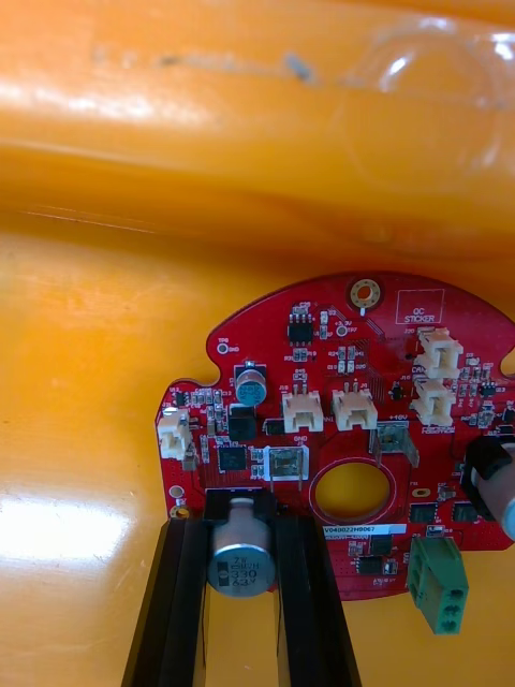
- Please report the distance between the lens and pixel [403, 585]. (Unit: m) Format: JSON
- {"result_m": 0.114}
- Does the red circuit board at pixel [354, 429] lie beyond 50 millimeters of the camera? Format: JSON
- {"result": true}
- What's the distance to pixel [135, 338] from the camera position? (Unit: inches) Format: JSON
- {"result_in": 4.0}
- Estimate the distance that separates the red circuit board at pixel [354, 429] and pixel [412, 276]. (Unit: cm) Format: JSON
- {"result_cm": 3.7}
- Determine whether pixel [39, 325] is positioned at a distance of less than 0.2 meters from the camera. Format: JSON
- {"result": true}
